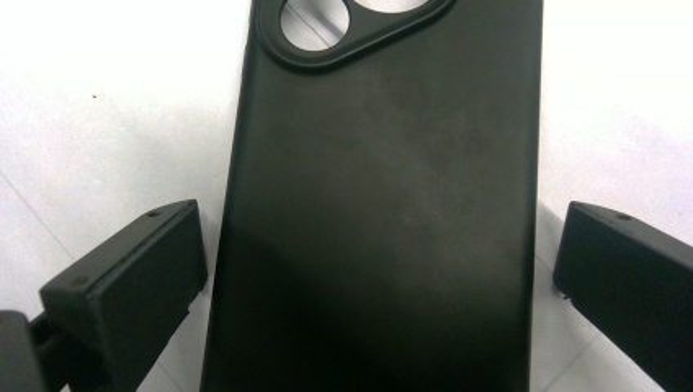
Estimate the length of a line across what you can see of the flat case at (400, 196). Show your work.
Physical span ~ 7.5 cm
Edges: (227, 191), (534, 201)
Span in the image = sqrt((534 - 227)**2 + (201 - 191)**2) = 307 px
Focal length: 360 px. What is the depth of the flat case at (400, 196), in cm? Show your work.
Depth = focal length * physical span / span in the image = 360 * 7.5 / 307 = 8.8 cm
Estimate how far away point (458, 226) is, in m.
0.09
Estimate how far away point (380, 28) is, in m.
0.09
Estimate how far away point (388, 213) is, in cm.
8.6
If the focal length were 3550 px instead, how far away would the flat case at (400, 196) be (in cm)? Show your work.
Depth = focal length * physical span / span in the image = 3550 * 7.5 / 307 = 86.7 cm
